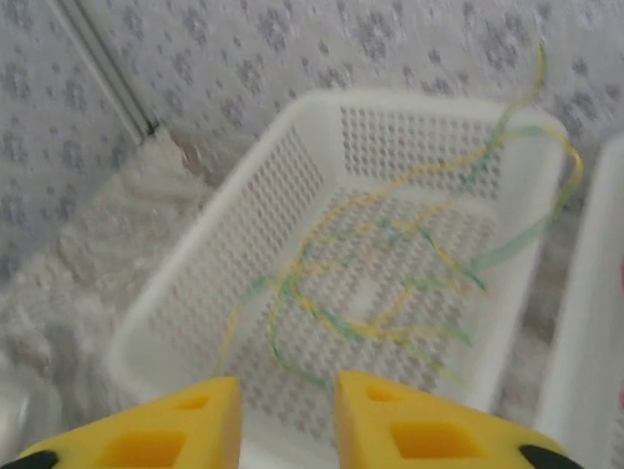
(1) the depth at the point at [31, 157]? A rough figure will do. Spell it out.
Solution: sixty-four centimetres
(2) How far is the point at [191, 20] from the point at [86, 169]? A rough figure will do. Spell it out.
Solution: thirty centimetres
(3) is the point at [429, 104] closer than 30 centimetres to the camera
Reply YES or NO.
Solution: NO
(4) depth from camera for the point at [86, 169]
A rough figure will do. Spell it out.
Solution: seventy-two centimetres
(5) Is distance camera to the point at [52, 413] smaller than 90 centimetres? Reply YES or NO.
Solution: YES
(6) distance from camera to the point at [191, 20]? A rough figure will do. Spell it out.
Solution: fifty-five centimetres
